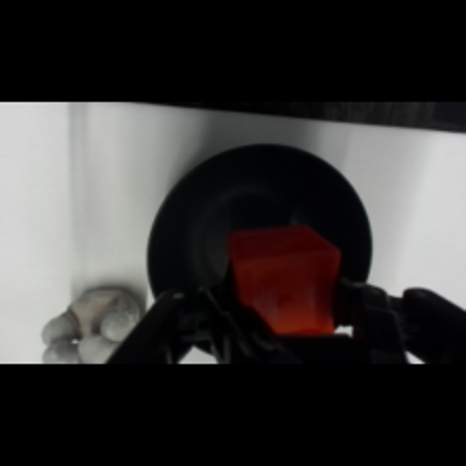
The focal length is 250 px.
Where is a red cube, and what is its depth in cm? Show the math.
Pixel: (283, 279)
Edge pixels: (234, 280), (338, 280)
Span in the image = 338 − 234 = 104 px
Actual span ≈ 5.3 cm
Depth = focal length × actual span / span in the image = 250 × 5.3 / 104 = 12.7 cm
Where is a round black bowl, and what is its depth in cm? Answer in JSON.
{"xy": [188, 223], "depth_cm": 22.1}
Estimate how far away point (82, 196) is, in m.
0.228
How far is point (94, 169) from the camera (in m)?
0.224
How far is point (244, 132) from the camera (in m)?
0.229
